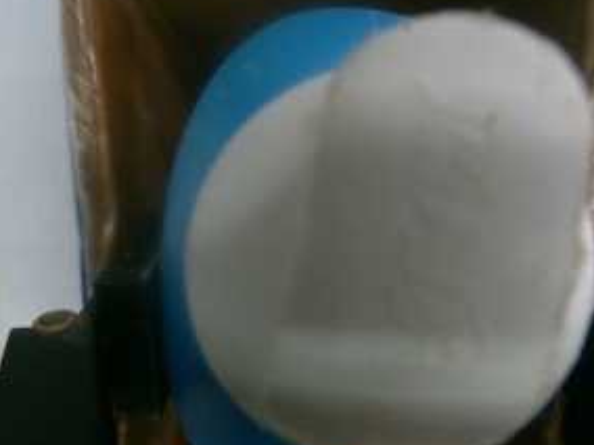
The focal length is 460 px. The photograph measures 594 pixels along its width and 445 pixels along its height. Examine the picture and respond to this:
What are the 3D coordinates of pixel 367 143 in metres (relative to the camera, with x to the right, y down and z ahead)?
(0.009, -0.011, 0.062)

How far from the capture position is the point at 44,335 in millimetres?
68

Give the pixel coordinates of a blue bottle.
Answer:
[235, 178]

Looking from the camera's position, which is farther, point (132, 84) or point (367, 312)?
point (132, 84)

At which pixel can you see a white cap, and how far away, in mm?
(444, 251), 64 mm

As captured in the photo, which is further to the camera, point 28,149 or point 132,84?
point 28,149

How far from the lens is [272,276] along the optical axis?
0.218 ft

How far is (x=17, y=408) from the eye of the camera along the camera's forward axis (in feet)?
0.18

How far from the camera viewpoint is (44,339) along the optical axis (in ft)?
0.22

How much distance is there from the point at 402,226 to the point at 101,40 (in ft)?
0.21

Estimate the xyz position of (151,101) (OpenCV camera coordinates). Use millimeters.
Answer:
(-37, -31, 114)

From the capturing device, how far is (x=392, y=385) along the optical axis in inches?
2.60

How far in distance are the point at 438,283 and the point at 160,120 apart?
88 millimetres

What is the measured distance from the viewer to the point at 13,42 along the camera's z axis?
23.6 centimetres

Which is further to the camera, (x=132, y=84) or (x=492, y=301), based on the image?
(x=132, y=84)

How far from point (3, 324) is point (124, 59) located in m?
0.23

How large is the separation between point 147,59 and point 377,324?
87mm

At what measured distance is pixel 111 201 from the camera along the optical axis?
0.09m

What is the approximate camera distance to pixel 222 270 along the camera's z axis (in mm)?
69
